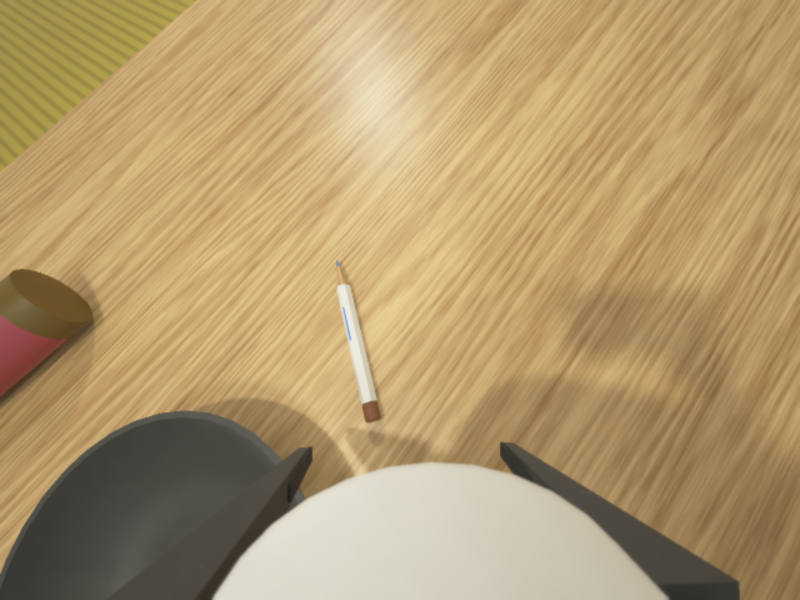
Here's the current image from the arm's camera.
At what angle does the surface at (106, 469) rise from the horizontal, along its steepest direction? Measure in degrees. 59
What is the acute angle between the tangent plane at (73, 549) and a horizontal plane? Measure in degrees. 49
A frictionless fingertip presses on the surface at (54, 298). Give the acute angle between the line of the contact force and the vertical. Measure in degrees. 90
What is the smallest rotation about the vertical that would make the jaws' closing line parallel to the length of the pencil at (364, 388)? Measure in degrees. 76
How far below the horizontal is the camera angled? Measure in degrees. 67
